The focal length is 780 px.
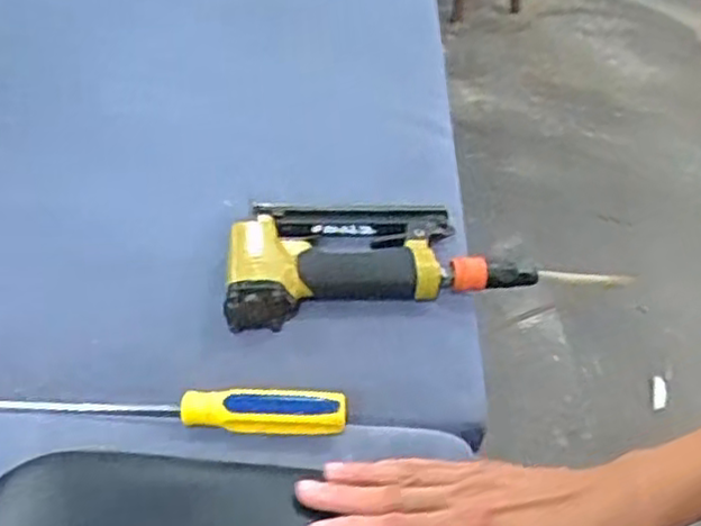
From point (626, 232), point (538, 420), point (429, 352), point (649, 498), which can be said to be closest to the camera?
point (649, 498)

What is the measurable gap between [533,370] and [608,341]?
8.38 inches

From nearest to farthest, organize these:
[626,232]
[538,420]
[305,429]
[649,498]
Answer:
[649,498] < [305,429] < [538,420] < [626,232]

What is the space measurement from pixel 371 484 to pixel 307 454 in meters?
0.112

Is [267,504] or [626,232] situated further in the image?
[626,232]

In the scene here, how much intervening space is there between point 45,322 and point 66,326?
0.023 m

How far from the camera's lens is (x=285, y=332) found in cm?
62.3

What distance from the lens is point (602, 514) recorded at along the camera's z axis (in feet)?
1.382

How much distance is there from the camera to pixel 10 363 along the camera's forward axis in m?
0.610

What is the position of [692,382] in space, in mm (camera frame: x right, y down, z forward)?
(748, 262, 1690)

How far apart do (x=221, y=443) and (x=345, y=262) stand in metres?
0.179

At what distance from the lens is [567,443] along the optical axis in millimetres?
1579

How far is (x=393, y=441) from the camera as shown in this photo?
576 mm

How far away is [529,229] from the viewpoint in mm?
2065

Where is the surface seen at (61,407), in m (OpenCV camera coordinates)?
(-0.208, 0.104, 0.572)

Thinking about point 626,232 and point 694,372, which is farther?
point 626,232

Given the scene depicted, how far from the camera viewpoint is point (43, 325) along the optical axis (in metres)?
0.643

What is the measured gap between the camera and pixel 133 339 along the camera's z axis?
2.046 feet

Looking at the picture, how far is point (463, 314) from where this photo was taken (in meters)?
0.657

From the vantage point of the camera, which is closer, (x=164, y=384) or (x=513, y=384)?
(x=164, y=384)

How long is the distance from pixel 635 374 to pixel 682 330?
0.187 metres

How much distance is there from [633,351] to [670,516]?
4.601 feet

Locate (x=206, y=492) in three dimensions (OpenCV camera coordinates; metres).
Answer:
(-0.086, 0.136, 0.468)
